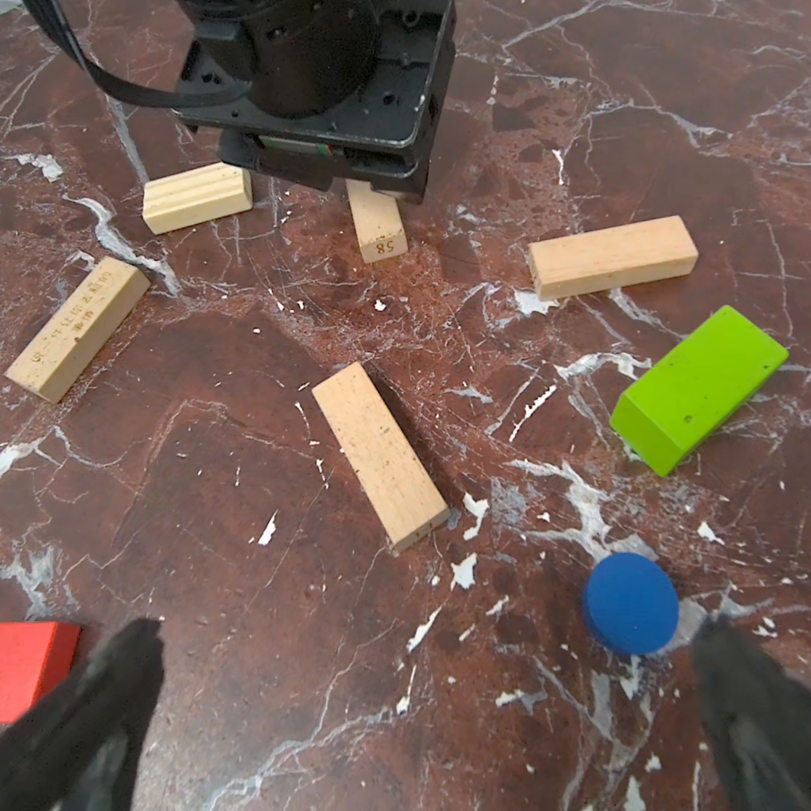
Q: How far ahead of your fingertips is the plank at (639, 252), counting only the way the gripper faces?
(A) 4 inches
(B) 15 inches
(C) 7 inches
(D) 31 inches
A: C
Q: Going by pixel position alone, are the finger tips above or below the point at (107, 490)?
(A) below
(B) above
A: A
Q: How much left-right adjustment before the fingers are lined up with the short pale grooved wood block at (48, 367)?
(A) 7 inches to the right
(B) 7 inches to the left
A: B
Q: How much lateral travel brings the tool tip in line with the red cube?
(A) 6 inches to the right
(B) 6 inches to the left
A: B
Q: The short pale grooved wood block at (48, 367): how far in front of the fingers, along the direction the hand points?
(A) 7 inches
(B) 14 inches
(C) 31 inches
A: A
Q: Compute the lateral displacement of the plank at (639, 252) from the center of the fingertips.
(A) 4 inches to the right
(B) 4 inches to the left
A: A
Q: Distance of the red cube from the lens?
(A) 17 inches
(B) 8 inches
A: B
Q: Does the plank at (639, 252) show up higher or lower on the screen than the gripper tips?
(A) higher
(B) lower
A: A
